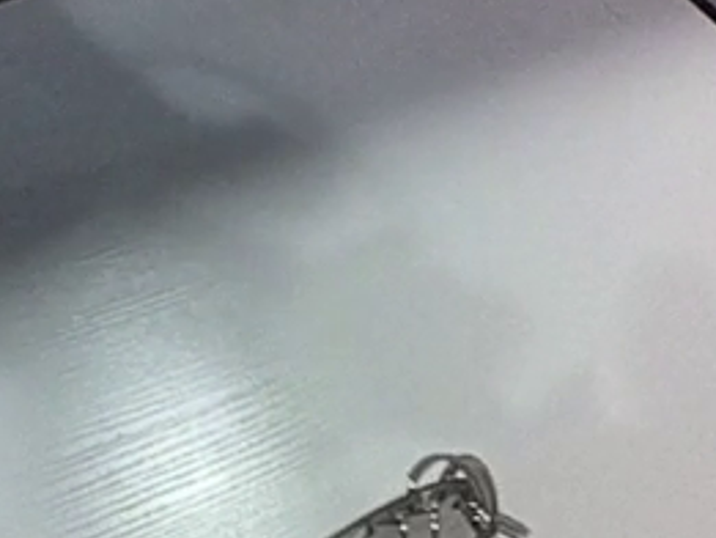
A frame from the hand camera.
nearest to cam (the point at (x=489, y=111)|the point at (x=64, y=322)): point at (x=64, y=322)
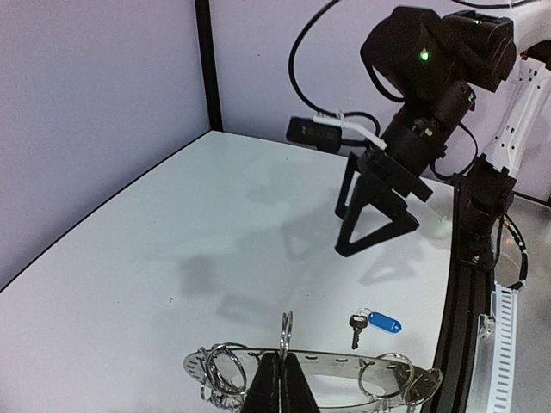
nearest to cam (the point at (x=196, y=252)|the point at (x=364, y=354)): point at (x=364, y=354)
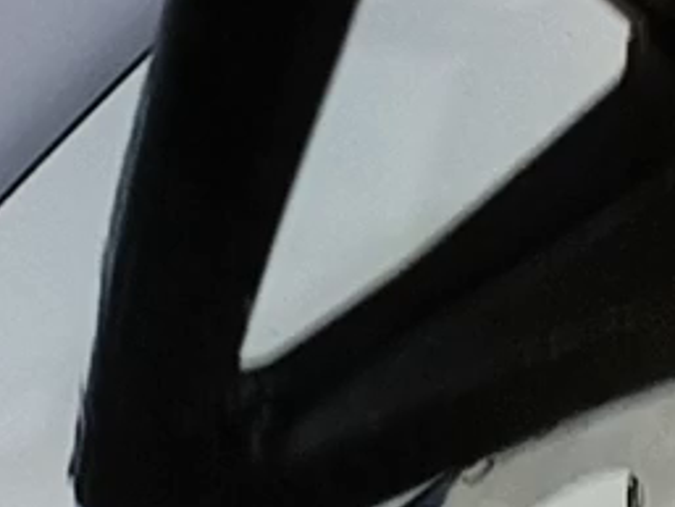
nearest to cam (the point at (x=38, y=85)|the point at (x=597, y=285)): point at (x=597, y=285)
